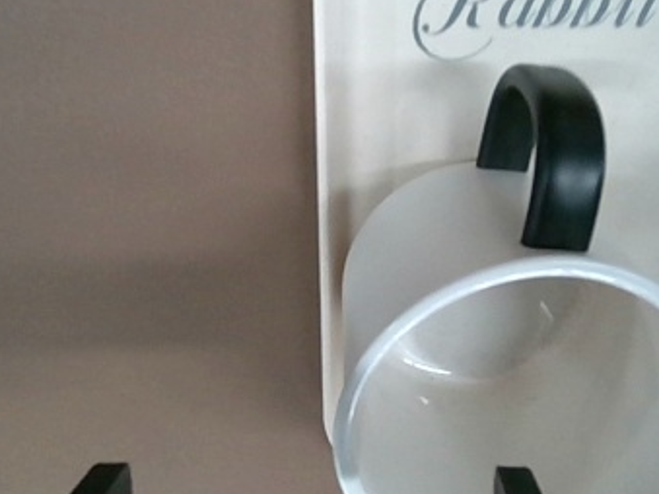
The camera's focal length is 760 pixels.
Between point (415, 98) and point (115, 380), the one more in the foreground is point (415, 98).
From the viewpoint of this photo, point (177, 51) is 23 centimeters away.
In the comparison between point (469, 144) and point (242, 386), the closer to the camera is point (469, 144).
